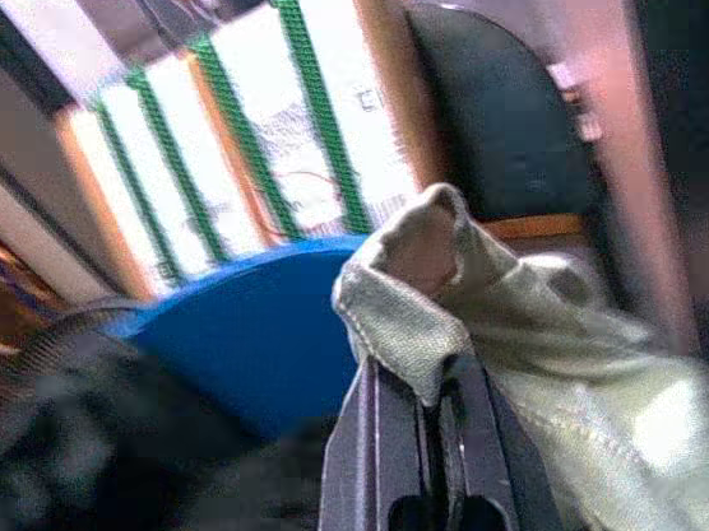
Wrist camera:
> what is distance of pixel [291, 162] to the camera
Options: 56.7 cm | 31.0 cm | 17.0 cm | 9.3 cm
31.0 cm
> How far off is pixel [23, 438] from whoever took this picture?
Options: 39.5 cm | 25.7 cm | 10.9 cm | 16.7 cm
25.7 cm
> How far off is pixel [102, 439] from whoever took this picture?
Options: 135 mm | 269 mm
269 mm
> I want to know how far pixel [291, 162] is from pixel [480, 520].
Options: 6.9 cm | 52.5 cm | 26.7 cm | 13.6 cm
26.7 cm
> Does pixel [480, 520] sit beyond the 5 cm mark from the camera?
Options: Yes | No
Yes
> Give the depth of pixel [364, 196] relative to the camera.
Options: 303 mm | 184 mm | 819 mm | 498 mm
303 mm
